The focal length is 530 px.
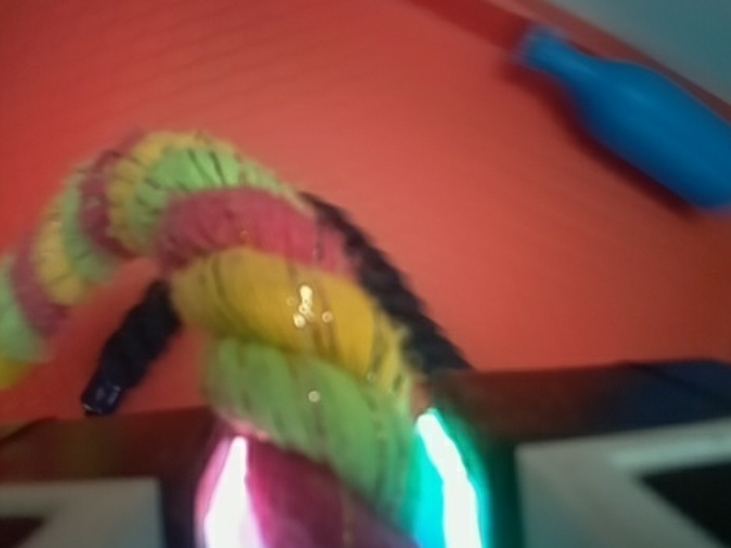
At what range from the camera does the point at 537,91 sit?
0.700 ft

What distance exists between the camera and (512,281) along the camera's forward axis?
208 mm

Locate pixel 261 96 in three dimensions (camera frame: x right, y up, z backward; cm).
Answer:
(-3.8, 6.6, -19.1)

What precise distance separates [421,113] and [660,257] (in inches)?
4.66

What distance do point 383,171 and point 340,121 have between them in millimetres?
25

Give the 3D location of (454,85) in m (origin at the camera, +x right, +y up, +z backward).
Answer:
(0.036, 0.075, -0.207)

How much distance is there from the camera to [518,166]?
211 millimetres

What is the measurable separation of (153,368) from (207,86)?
0.10 metres

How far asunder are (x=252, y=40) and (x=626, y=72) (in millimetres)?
141

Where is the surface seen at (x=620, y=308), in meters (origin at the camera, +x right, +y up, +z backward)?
(0.105, -0.014, -0.217)

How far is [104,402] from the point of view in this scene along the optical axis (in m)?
0.17

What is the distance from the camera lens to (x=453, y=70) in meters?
0.21

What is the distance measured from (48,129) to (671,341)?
255 mm

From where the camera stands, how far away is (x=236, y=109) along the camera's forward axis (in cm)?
18.8

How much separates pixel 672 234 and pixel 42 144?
0.823 ft

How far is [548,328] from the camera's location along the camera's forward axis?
21.0 cm

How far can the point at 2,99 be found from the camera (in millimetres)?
171

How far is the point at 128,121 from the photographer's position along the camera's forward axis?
180 mm
